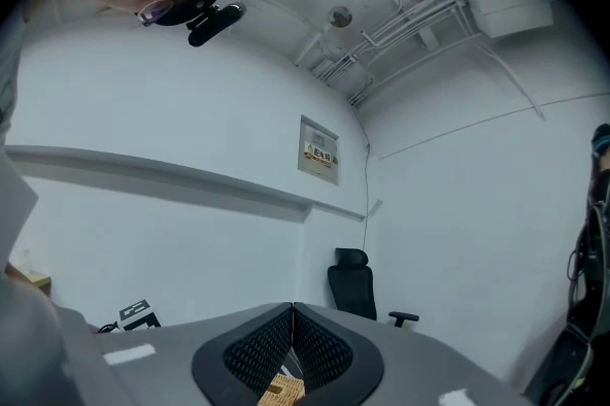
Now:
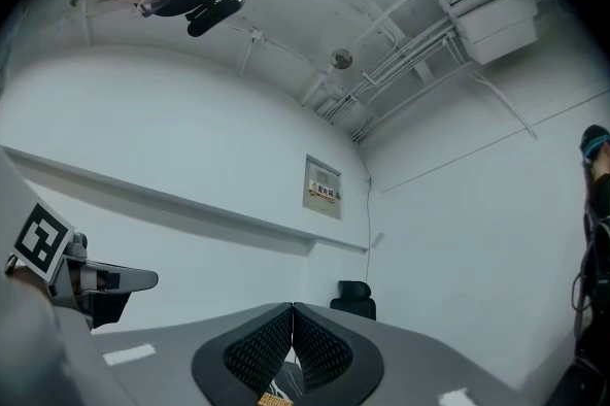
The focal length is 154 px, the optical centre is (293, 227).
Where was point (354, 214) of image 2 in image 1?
[352, 180]
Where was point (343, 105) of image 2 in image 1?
[341, 66]
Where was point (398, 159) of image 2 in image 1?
[398, 124]
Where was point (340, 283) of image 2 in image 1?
[337, 251]
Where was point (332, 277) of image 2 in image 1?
[328, 244]
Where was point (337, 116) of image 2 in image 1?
[334, 78]
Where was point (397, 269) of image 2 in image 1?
[394, 237]
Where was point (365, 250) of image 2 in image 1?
[362, 218]
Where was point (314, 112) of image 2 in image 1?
[309, 73]
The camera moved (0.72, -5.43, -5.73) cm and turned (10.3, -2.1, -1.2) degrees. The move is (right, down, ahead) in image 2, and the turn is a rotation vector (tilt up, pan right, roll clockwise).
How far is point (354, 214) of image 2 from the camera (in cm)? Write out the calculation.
In image 1: (352, 180)
Lens distortion: small
Corrected for the turn = (352, 180) rotated by (-10.3, 2.1, 1.2) degrees = (357, 210)
Shift in y = 210 − 214 = -4 px, too small to triangulate
Depth by eye ≈ 146.5 cm
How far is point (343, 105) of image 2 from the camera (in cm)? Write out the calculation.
In image 1: (341, 66)
Lens distortion: too large to triangulate
Depth by eye ≈ 148.1 cm
